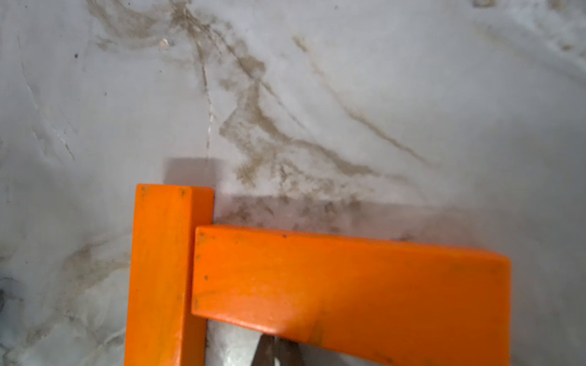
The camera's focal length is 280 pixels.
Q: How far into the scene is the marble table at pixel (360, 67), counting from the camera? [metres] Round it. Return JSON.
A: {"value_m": 0.09}
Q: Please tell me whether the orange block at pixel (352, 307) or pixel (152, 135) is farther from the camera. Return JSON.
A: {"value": "pixel (152, 135)"}
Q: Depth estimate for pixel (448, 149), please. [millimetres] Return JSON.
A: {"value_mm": 84}
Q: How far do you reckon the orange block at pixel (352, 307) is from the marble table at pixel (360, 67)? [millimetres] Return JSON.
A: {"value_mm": 69}
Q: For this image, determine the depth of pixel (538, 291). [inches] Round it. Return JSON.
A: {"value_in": 3}
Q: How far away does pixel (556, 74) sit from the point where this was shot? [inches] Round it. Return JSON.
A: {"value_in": 3}
